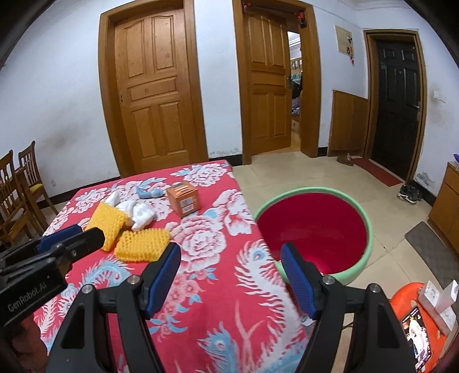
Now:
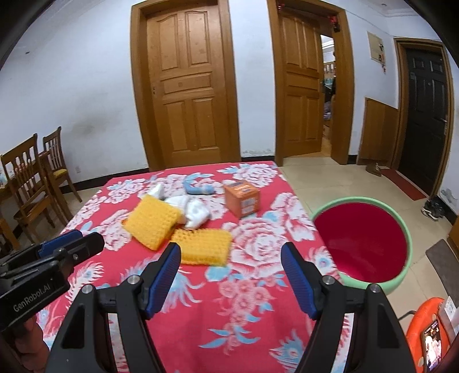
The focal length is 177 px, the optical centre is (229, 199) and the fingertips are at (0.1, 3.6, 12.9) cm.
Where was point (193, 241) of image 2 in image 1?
[136, 240]
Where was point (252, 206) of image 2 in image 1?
[191, 205]
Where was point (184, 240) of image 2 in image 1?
[130, 240]
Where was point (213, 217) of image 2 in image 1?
[158, 218]
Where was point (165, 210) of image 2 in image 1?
[114, 215]
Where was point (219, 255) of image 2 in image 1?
[155, 252]
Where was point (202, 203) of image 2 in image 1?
[148, 206]
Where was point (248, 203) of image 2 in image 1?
[187, 202]
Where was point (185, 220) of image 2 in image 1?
[131, 223]
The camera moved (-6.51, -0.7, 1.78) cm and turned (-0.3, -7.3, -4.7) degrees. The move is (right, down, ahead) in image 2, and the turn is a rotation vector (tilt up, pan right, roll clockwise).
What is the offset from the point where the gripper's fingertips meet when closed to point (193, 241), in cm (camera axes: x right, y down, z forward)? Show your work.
Same point in image 1: (136, 240)
Lens distortion: too large to triangulate
Estimated depth ≈ 23.3 cm
Right of the camera ≈ -5.0 cm
Down from the camera ≈ 5.7 cm
Offset = (right, down, depth) - fingertips = (-5.0, 5.7, 23.3) - (0.1, 3.6, 12.9) = (-5.1, 2.1, 10.4) cm
Between the fingers? no
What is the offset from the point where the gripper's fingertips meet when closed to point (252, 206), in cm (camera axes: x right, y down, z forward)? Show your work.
Same point in image 1: (191, 205)
Lens distortion: small
With the camera's turn undone = (191, 205) rotated by (0.3, 7.3, 4.7) degrees = (214, 202)
Parallax in x = 214 - 252 = -38 px
Pixels from centre = 214 - 229 = -15 px
Depth = (focal length · move right - pixels from centre · move ahead) / parallax = (177 · (-6.51) - (-15) · 1.78) / (-38) = (-1152.27 - (-26.7)) / (-38) = -1125.57 / (-38) = 29.6 cm
Right of the camera = (x - centre x) · depth / focal length = (252 - 229) · 29.6 / 177 = 3.8 cm
Down from the camera = (y - centre y) · depth / focal length = (206 - 199) · 29.6 / 177 = 1.2 cm
Offset = (right, down, depth) - fingertips = (3.8, 1.2, 29.6) - (0.1, 3.6, 12.9) = (3.7, -2.4, 16.7) cm
Between the fingers? no
